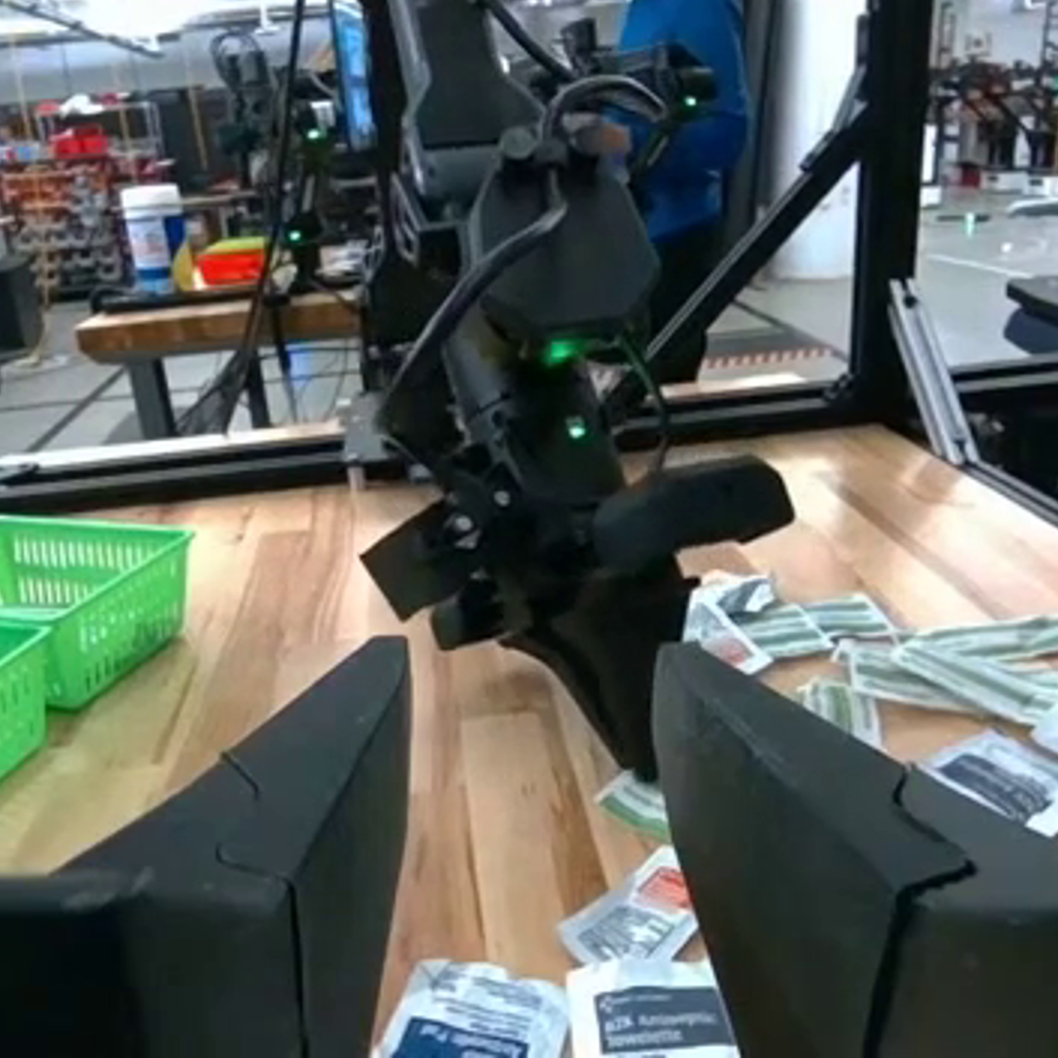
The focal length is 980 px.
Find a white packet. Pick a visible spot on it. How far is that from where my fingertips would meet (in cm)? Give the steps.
Where the fingertips would meet: pixel (551, 699), depth: about 11.0 cm
White packet: pixel (630, 924), depth: about 31.7 cm
Forward = object depth - fingertip depth = 31.7 - 11.0 = 20.7 cm
Right of the fingertips: about 4.5 cm
Down from the fingertips: about 11.0 cm
Total distance = sqrt(forward^2 + right^2 + down^2) = sqrt(20.7^2 + 4.5^2 + 11.0^2) = 23.9 cm
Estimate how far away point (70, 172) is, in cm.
456.9
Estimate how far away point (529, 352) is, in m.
0.348
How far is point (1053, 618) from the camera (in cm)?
47.2
